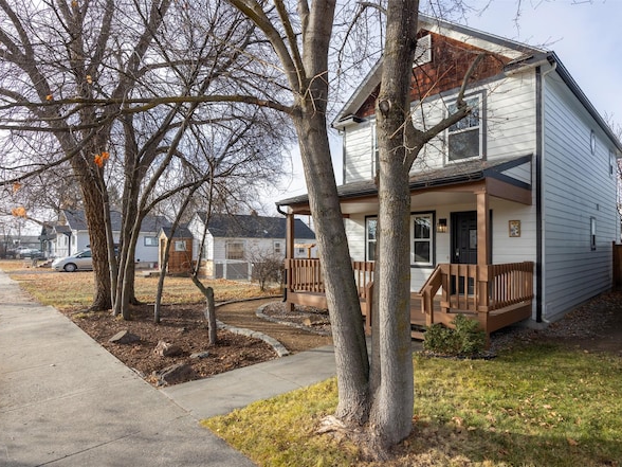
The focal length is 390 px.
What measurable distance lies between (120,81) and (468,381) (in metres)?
7.20

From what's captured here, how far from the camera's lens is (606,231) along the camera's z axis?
13.6m

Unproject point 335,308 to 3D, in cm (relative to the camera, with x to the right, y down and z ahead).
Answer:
(22, 66, 345)

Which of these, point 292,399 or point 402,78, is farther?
point 292,399

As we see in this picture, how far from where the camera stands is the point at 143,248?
3115cm

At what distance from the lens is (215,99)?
3.49 m

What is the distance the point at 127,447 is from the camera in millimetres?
3300

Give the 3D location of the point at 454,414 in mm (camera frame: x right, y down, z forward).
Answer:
(1361, 1718, 3728)

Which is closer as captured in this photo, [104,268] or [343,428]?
[343,428]

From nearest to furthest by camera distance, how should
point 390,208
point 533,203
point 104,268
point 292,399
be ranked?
1. point 390,208
2. point 292,399
3. point 533,203
4. point 104,268

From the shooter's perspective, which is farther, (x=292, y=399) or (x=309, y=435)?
(x=292, y=399)

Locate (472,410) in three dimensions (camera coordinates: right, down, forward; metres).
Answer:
(1.58, 1.73, 3.85)

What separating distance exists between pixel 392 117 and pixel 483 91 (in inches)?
262

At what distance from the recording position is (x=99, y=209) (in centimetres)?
1017

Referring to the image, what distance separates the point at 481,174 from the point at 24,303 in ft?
41.5

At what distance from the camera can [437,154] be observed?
9767mm

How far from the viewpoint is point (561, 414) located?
3.80 metres

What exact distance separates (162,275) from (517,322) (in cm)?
747

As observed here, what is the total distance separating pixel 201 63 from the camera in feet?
21.2

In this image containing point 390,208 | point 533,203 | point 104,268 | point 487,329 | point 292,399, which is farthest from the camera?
point 104,268

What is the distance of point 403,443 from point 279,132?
23.3 ft

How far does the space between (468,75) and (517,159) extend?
195 inches

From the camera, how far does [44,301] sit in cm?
1180
